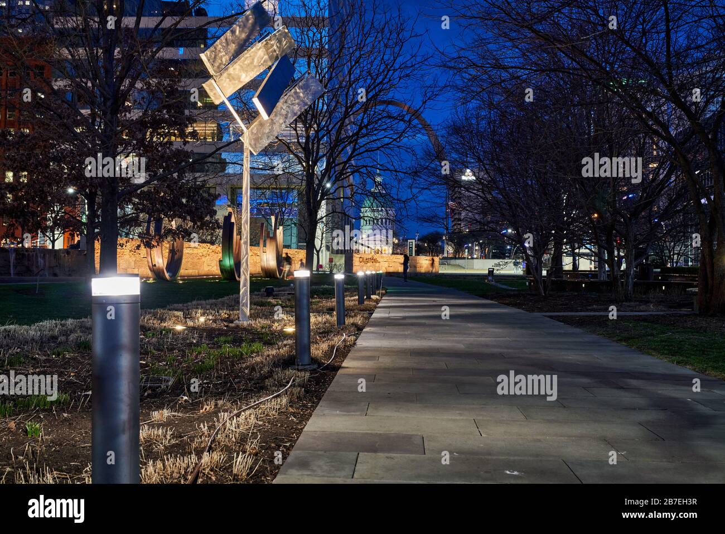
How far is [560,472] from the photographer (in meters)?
3.70

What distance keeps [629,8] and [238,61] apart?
7.09 metres

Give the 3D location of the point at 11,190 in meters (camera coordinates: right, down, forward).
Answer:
(-10.94, -2.38, 19.16)

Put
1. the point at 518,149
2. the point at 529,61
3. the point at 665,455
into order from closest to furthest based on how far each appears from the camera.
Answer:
the point at 665,455 → the point at 529,61 → the point at 518,149

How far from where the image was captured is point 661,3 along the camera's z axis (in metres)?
10.1

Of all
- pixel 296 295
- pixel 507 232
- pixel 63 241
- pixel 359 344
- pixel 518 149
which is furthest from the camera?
pixel 63 241

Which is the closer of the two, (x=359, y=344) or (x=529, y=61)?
(x=359, y=344)

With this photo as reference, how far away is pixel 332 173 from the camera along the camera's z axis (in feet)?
78.2

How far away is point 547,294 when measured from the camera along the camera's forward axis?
2419 cm

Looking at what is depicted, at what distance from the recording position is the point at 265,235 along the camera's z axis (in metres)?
36.9

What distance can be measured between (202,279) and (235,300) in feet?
58.3

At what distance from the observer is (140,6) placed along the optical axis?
10492mm

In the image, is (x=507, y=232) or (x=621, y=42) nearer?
(x=621, y=42)

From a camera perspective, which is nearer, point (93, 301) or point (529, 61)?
point (93, 301)

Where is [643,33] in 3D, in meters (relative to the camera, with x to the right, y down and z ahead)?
(4.77, -3.96, 10.42)

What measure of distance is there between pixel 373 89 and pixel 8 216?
1251 cm

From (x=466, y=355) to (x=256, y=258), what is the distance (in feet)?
116

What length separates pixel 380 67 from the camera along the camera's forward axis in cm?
1883

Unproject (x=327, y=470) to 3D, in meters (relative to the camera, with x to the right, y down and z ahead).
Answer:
(-0.21, 1.21, 3.66)

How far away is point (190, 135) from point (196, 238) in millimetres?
25730

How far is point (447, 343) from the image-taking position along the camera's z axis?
32.5 feet

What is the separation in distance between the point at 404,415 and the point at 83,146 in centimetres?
836

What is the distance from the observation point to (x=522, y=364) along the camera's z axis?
25.5 ft
